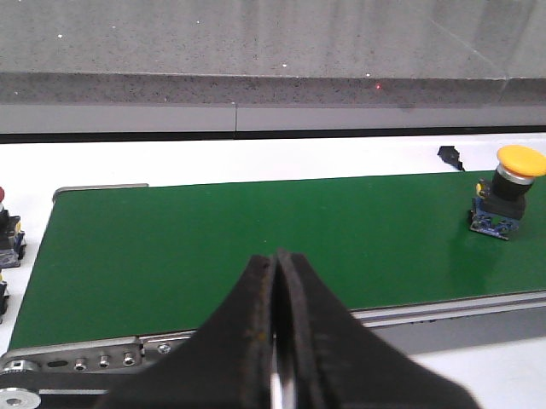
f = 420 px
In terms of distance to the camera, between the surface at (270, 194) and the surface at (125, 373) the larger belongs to the surface at (270, 194).
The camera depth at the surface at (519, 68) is 64.3 cm.
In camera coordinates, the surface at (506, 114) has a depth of 62.6 cm.
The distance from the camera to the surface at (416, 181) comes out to 43.2 cm.
